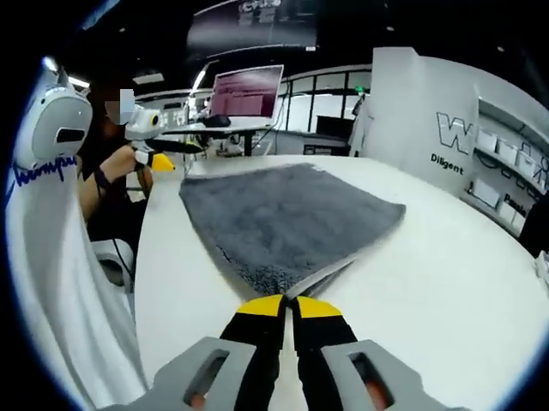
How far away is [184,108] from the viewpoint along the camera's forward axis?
177.21 inches

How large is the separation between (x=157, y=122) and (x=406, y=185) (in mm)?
843

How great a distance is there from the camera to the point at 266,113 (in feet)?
1.930

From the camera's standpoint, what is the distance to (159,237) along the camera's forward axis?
203mm

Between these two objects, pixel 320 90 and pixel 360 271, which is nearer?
pixel 360 271

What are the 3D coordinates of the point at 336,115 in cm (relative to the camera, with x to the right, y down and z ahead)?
(115.8, -222.1, 354.0)

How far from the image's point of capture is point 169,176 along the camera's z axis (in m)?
0.419

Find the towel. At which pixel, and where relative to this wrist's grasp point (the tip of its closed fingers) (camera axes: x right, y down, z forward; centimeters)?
(283, 217), offset (-1.4, -4.9, 13.0)

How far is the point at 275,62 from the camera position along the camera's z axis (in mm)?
3754

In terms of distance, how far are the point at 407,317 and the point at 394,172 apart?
877mm

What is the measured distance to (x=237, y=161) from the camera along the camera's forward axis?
605 millimetres

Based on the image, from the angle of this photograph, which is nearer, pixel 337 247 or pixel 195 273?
pixel 195 273

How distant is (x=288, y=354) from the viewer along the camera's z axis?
4.15 inches

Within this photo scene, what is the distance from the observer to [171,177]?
1.368 feet

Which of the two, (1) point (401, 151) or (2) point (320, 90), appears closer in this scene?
(1) point (401, 151)

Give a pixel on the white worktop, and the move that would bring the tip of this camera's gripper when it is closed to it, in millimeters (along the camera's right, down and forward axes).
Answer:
(430, 257), offset (222, 15, 90)

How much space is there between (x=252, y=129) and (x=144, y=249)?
47.5cm

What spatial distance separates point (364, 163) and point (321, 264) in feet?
2.902

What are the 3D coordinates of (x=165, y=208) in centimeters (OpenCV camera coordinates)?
(-21.0, -0.9, 27.1)
